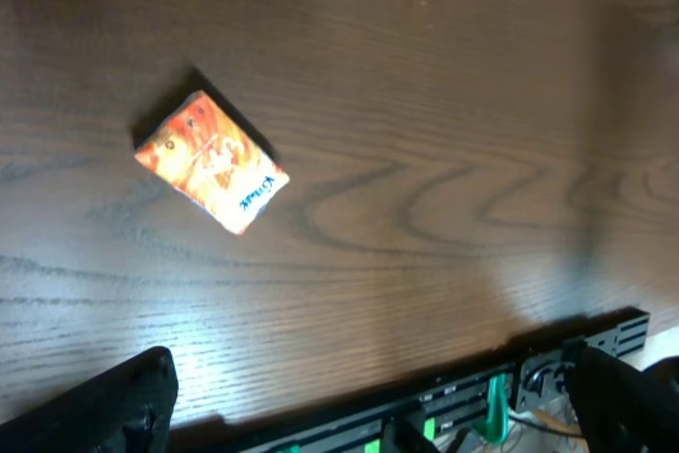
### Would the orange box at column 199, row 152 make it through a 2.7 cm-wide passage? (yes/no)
No

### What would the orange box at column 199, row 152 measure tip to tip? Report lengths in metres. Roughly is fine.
0.07 m

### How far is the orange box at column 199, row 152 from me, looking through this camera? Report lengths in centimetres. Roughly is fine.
23 cm

